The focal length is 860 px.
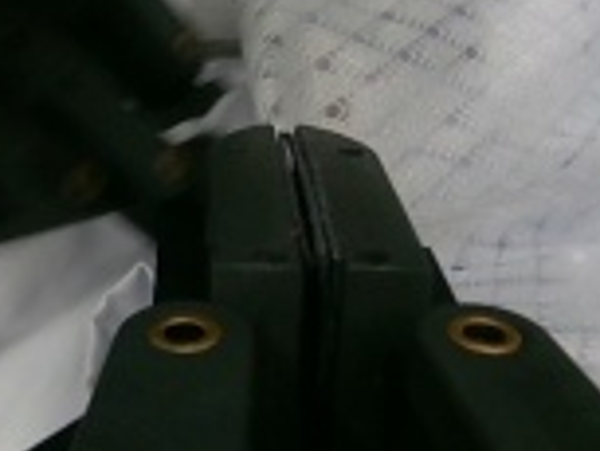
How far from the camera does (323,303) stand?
10.3 cm

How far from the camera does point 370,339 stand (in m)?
0.100

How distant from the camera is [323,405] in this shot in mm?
105

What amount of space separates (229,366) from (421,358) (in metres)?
0.020

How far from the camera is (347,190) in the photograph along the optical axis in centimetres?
11.5

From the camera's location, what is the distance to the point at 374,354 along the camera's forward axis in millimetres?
101

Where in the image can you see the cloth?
(594, 92)

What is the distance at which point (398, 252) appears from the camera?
101 mm

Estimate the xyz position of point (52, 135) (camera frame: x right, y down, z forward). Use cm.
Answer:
(-2.9, -1.1, 9.8)

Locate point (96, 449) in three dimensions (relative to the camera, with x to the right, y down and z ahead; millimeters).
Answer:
(-17, 19, 72)

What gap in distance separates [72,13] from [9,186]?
1.07 inches

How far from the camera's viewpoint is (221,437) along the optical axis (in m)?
0.075

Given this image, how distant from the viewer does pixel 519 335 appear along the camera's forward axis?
9.2 cm

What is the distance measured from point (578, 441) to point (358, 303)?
0.029 meters
